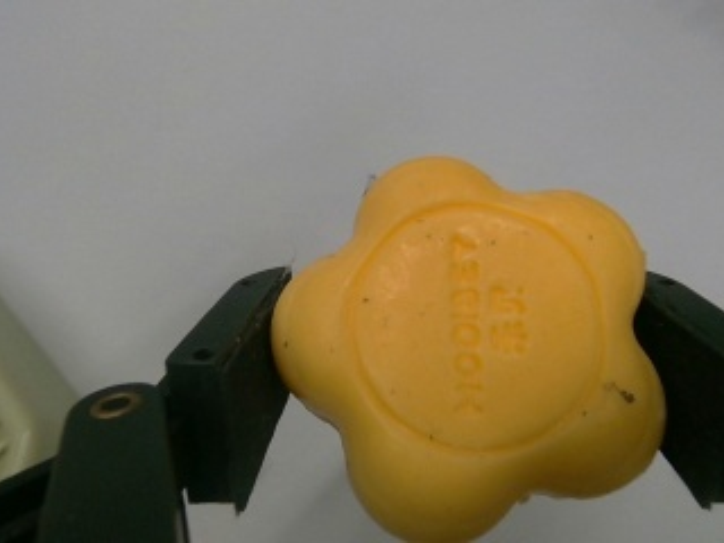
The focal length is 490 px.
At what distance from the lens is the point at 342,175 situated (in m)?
0.21

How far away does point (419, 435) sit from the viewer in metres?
0.06

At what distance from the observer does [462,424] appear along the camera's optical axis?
6.0 cm

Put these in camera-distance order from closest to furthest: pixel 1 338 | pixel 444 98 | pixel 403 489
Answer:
pixel 403 489
pixel 1 338
pixel 444 98

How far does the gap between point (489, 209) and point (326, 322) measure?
0.03 meters

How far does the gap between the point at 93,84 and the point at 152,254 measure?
105mm

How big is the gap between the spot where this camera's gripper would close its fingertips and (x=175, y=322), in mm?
120

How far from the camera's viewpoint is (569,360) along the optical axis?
0.06 metres

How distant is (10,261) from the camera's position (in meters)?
0.21

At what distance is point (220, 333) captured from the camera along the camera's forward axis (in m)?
0.07

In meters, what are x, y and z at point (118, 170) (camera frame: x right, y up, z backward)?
(-0.108, 0.045, -0.226)

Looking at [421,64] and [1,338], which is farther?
[421,64]

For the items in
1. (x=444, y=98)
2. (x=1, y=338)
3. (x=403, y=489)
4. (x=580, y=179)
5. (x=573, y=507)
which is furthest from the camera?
(x=444, y=98)

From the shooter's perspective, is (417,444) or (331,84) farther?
(331,84)

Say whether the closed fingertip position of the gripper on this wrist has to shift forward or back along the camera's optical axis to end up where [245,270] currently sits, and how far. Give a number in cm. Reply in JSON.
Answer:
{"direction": "forward", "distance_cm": 8.6}

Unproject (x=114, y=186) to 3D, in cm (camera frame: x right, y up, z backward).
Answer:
(-10.8, 3.7, -22.3)

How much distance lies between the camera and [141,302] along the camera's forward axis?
19.8 centimetres

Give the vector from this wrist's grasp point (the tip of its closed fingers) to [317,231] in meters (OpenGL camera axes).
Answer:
(-0.036, 0.024, -0.090)

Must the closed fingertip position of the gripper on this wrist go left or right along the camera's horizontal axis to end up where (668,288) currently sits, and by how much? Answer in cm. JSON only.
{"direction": "right", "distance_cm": 3.5}

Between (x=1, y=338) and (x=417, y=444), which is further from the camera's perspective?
(x=1, y=338)

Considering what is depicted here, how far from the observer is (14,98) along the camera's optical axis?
0.822 ft

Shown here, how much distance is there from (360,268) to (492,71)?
0.648 ft

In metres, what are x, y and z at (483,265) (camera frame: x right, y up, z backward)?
(0.016, 0.001, -0.065)

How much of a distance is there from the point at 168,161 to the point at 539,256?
200mm

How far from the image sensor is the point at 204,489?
72mm

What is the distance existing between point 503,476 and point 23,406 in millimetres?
151
